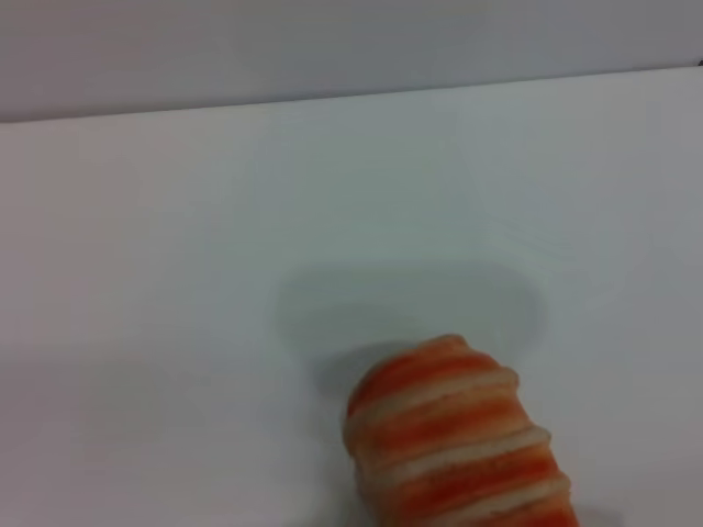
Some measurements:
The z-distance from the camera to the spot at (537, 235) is two hundred sixty-nine millimetres.
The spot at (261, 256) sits two hundred sixty-five millimetres from the camera.
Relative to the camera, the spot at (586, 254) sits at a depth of two hundred sixty-five millimetres.
